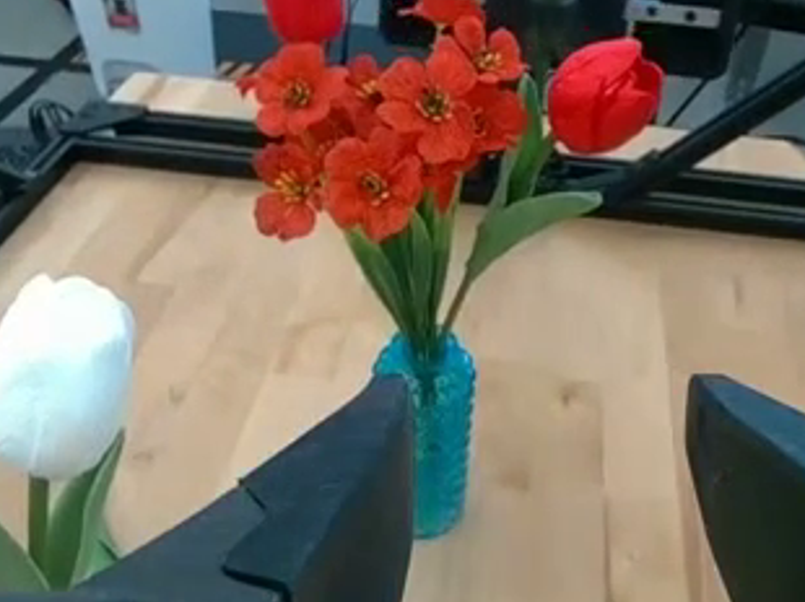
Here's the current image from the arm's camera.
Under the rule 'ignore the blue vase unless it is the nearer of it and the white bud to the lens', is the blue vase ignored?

yes

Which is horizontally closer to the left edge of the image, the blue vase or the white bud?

the white bud

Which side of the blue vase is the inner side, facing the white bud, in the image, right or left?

left

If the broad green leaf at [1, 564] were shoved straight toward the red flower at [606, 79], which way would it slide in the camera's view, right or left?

right

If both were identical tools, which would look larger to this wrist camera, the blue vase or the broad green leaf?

the broad green leaf

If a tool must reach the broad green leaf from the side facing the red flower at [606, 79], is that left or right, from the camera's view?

right

